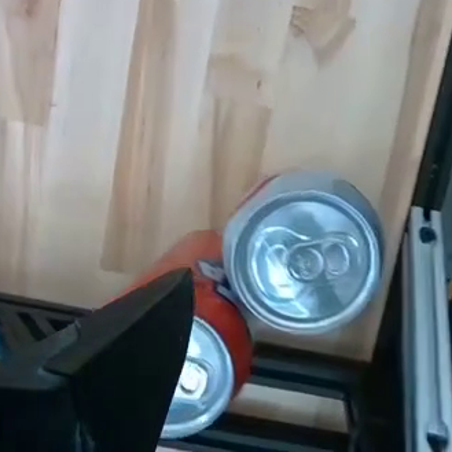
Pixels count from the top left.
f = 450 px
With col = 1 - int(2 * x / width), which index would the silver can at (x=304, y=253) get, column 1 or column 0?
column 0
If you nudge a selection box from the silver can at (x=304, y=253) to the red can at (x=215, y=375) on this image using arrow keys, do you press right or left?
left
